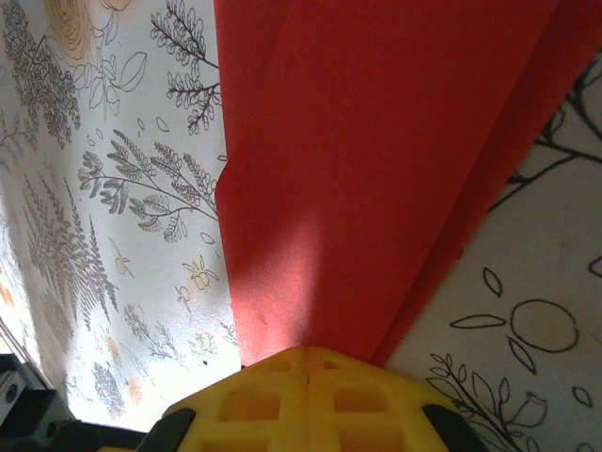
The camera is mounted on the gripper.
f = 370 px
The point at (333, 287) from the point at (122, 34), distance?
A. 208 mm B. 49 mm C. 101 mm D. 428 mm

C

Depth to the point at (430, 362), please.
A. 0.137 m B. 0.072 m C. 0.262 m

B

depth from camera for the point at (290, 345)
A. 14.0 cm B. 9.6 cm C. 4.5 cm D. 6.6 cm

B

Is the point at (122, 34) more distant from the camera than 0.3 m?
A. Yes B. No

B

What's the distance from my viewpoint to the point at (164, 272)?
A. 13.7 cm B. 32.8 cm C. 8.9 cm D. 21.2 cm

A

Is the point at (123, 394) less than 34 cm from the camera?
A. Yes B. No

A

